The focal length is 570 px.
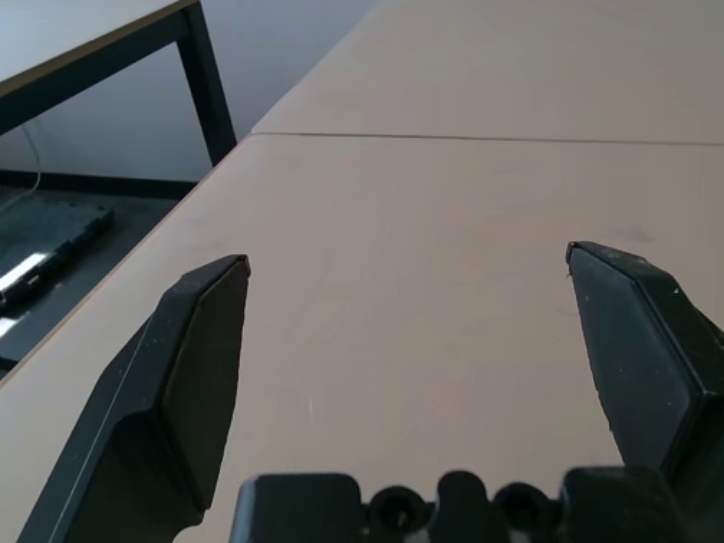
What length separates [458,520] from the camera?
0.061 meters

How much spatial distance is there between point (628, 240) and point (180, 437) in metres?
0.286

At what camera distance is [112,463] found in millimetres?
77

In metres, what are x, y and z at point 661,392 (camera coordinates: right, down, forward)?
(0.046, 0.019, 0.086)

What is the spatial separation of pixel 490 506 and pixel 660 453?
1.51 inches

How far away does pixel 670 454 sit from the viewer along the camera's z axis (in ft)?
0.273

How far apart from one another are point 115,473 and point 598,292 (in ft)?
0.290

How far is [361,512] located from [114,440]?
37mm

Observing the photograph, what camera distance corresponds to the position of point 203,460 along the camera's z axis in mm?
95

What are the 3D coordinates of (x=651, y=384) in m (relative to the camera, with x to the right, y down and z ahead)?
(0.046, 0.018, 0.089)

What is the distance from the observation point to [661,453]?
0.085m

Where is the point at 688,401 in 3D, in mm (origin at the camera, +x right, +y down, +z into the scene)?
(46, 18, 79)

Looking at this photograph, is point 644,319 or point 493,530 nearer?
point 493,530

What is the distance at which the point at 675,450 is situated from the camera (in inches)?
3.24

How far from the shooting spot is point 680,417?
8.1 cm

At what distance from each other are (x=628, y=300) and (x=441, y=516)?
0.056 metres

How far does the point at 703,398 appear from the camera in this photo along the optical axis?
0.077 m

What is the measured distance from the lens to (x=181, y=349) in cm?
9.1

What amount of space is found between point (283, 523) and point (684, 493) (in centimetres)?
6.0
